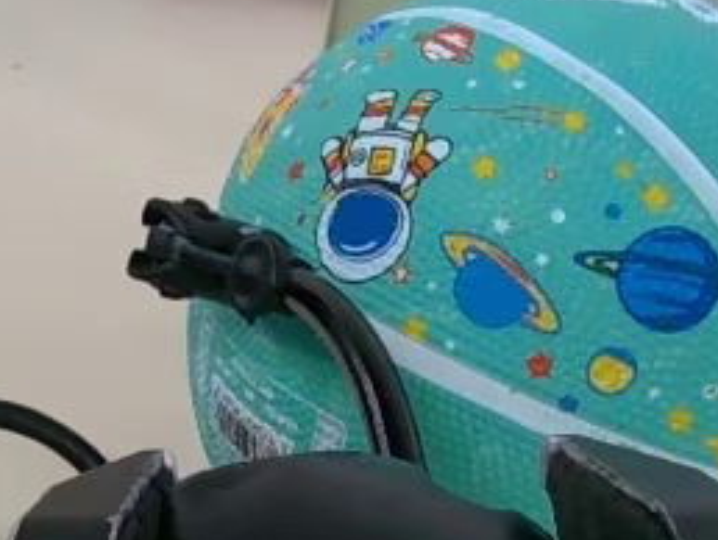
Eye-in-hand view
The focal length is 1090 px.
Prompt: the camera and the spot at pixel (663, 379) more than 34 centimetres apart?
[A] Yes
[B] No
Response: [B]

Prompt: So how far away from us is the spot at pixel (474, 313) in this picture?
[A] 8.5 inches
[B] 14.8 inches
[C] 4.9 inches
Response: [A]

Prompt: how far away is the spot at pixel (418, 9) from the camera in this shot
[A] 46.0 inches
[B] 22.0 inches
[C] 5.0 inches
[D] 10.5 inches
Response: [D]

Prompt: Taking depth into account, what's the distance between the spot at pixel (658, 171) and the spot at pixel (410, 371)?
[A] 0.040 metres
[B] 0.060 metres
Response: [B]

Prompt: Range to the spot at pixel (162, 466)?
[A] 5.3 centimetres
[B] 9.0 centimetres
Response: [B]

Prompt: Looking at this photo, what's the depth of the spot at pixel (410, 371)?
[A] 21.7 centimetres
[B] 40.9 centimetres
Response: [A]

